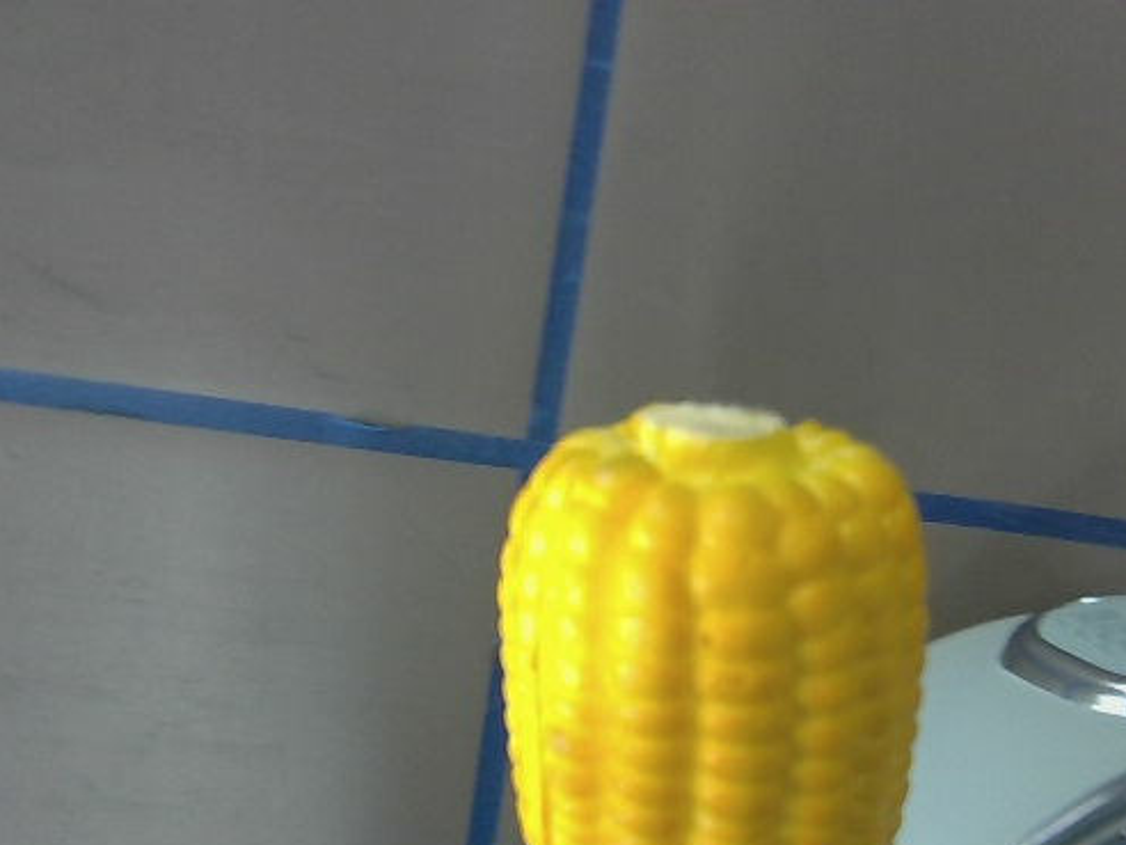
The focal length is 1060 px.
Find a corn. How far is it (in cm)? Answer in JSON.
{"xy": [717, 578], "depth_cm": 10.4}
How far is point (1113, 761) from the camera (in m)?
0.259
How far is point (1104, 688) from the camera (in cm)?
28.7
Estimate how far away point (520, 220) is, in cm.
32.6
